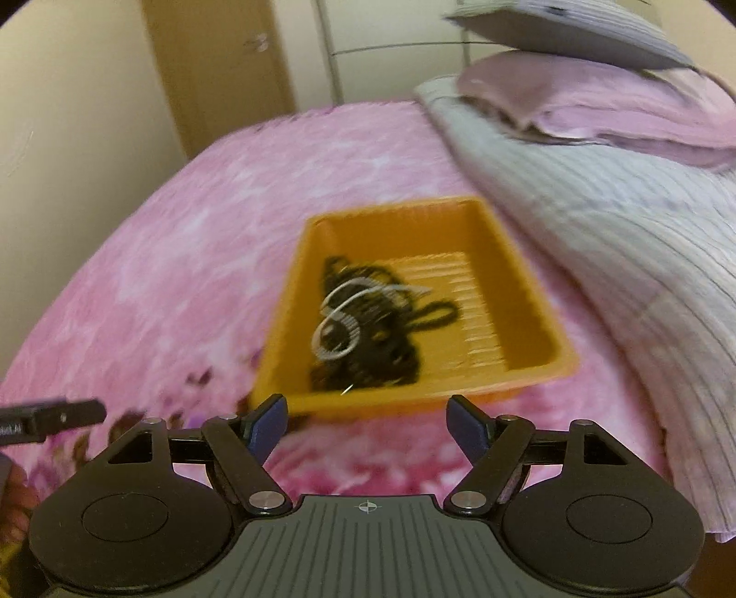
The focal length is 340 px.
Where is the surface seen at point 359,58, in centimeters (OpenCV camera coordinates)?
(-4.6, -162.1, 170.4)

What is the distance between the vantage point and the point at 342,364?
26.1 centimetres

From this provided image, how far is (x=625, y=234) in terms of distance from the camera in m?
0.217

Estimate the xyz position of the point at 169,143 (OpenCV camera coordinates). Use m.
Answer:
(-1.382, -1.220, 1.884)

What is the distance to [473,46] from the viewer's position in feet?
5.157

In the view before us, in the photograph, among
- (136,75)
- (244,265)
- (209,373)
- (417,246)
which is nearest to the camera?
(209,373)

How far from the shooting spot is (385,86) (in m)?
1.830

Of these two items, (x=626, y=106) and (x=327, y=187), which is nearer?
(x=626, y=106)

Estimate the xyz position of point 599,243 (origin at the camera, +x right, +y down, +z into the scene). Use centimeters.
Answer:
(19.9, -6.5, 24.3)

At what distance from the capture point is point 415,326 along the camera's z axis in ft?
1.030

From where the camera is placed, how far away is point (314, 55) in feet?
5.438

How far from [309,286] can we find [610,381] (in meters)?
0.287

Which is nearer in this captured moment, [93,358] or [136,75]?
[93,358]

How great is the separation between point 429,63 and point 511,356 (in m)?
2.184

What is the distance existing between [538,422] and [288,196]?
56.4 centimetres

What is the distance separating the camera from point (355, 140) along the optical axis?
2.645ft

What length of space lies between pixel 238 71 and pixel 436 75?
127.1 centimetres

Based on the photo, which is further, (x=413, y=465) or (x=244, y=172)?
(x=244, y=172)

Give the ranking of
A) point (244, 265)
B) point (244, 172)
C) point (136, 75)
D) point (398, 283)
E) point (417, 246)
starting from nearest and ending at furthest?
point (398, 283), point (417, 246), point (244, 265), point (244, 172), point (136, 75)

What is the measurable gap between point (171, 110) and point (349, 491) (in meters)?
2.660

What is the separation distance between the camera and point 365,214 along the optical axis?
1.232 feet

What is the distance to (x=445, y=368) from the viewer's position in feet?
0.917

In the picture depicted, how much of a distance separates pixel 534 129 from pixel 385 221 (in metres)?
0.263
